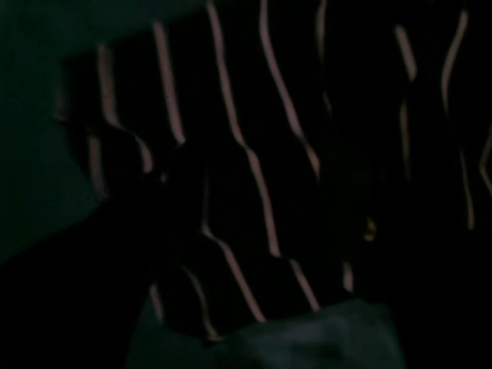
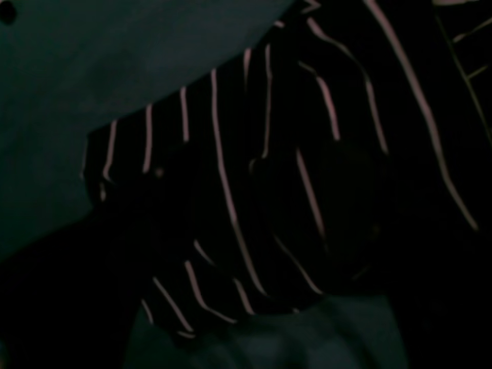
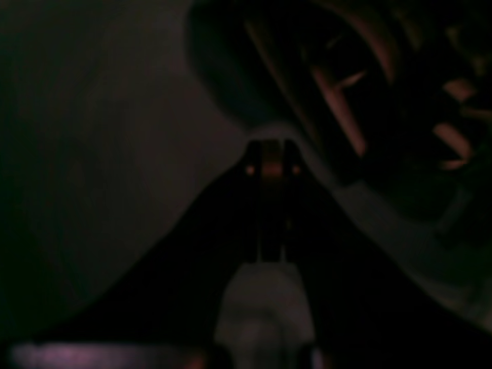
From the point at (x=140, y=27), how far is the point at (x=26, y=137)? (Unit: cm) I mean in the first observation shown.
10.5 centimetres

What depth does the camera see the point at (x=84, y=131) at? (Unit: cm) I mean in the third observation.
21.2 centimetres

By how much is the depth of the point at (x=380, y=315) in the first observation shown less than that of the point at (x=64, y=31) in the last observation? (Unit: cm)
5.4 centimetres

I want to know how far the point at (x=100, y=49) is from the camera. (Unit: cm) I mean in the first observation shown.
16.9 centimetres

